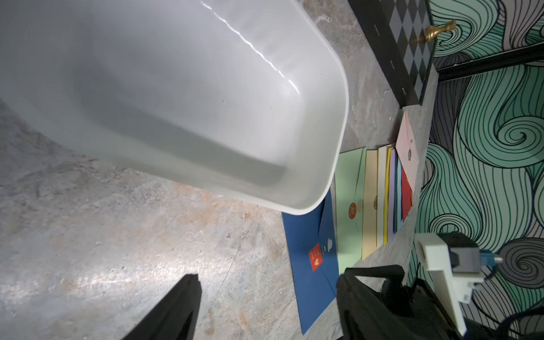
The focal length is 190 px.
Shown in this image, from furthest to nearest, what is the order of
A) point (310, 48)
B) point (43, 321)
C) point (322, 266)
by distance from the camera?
point (322, 266) → point (310, 48) → point (43, 321)

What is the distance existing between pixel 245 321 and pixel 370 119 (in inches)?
15.45

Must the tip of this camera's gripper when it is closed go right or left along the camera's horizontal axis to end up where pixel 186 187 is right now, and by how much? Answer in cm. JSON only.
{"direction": "left", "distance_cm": 7.9}

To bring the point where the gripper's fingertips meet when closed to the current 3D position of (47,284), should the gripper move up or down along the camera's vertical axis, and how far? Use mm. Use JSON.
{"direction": "down", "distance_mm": 23}

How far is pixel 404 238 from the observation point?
58.0 cm

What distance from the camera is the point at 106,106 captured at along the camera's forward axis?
0.466 feet

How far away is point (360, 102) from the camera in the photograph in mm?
360

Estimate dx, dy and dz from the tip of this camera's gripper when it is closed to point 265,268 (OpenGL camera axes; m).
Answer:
(-0.004, -0.068, -0.158)

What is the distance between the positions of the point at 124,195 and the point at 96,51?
3.96 inches

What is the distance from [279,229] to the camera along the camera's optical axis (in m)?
0.26

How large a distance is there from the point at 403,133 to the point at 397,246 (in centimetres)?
30.6

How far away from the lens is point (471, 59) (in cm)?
61.0

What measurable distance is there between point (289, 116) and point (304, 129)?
26mm

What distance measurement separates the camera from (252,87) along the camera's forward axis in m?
0.21

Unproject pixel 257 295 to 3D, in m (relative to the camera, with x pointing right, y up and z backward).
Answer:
(-0.014, -0.150, -0.249)

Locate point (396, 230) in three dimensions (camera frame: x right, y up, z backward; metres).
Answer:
(0.344, -0.144, -0.508)

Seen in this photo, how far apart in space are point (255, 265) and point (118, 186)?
0.17m

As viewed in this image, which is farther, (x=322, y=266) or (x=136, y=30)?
(x=322, y=266)

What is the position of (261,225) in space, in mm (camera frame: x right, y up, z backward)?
(-8, -62, -242)

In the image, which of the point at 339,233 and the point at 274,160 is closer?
the point at 274,160

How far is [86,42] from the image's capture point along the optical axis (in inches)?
5.19

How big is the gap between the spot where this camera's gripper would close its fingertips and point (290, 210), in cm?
8.6

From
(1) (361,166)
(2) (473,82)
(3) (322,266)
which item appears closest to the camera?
(3) (322,266)

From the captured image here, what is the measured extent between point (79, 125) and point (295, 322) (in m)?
0.35

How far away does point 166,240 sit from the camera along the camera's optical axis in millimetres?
177

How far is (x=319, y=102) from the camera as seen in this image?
0.24 metres

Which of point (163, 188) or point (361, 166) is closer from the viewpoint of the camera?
point (163, 188)
